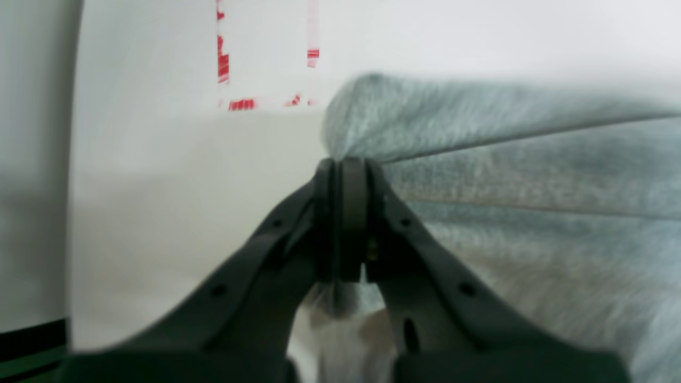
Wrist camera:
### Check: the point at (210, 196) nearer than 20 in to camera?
Yes.

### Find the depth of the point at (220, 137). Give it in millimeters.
About 235 mm.

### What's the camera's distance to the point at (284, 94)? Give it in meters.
About 0.230 m.

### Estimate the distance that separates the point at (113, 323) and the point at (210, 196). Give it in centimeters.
About 13.1 cm.

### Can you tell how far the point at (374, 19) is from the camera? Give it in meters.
About 0.224 m.

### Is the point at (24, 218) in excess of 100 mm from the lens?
Yes.

